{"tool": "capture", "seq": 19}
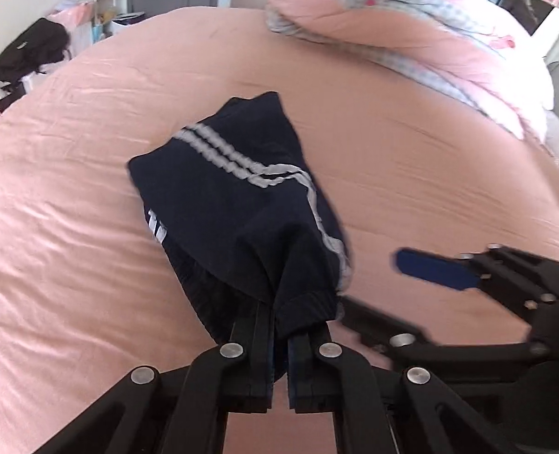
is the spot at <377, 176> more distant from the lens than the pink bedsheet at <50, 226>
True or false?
True.
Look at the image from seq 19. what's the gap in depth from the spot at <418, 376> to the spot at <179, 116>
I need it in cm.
Around 29.0 cm deeper.
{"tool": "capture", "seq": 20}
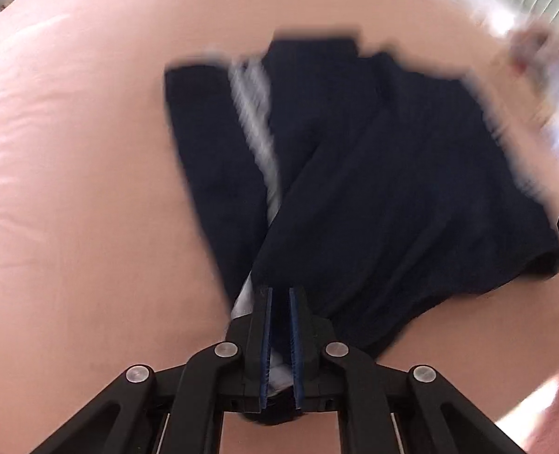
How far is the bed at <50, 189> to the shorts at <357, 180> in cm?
roughly 16.3 cm
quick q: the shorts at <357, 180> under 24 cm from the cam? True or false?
True.
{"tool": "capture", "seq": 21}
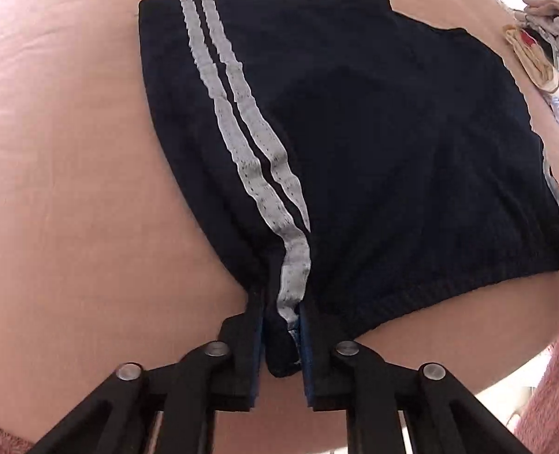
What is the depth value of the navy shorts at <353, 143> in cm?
The depth is 12.9 cm.
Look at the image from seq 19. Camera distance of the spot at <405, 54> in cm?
The depth is 58.0 cm.
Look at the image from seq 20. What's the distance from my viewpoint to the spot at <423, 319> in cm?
The spot at <423, 319> sits about 10.7 cm away.
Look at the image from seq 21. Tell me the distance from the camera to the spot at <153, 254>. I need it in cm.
It's 10.2 cm away.
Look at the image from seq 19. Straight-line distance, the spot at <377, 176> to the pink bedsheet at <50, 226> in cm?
They're about 38.2 cm apart.
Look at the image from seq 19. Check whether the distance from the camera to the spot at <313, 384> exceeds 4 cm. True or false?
True.
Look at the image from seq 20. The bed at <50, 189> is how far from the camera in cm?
Approximately 12.2 cm.
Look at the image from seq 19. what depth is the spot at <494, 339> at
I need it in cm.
Around 22.4 cm.
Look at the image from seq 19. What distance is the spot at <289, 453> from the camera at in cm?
I'd say 15.0 cm.
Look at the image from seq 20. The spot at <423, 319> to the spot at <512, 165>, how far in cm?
Just about 12.1 cm.
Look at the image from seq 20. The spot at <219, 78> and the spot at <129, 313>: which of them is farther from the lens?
The farther one is the spot at <219, 78>.
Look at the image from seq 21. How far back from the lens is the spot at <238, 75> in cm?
12.8 cm.
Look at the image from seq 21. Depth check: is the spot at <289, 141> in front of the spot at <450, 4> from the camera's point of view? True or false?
True.
